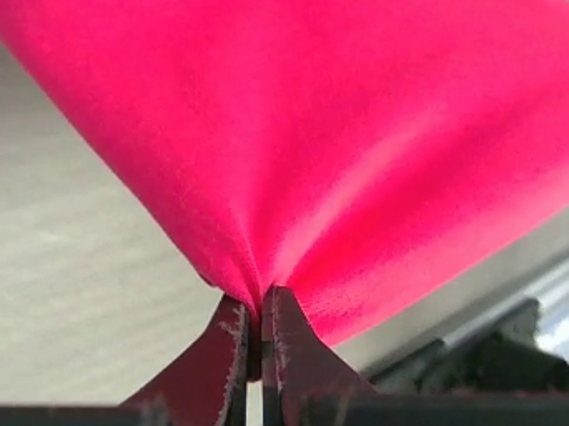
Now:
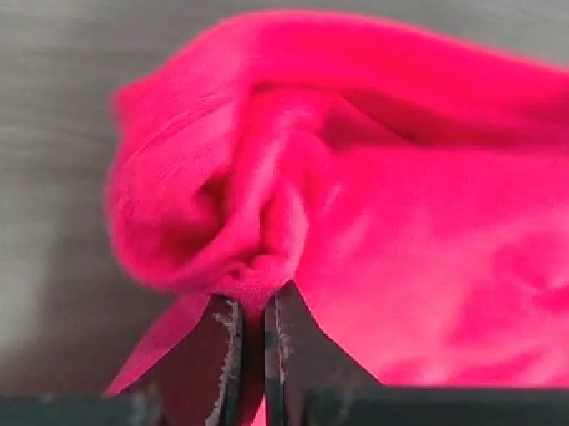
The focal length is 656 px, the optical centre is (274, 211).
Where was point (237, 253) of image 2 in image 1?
moved
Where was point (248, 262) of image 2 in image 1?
moved
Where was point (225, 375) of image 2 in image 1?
on the gripper
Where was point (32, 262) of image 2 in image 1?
out of view
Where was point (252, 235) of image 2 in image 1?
moved
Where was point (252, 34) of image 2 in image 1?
out of view
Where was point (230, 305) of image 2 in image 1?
on the gripper
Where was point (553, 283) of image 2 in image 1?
out of view
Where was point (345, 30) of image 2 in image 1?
out of view
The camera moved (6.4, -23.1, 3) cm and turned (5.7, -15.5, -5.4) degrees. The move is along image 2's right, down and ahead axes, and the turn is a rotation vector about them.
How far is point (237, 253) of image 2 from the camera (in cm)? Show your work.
In image 1: it moved, so can't triangulate
Depth ≈ 13.3 cm
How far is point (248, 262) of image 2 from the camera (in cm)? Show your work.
In image 1: it moved, so can't triangulate
Depth ≈ 13.4 cm
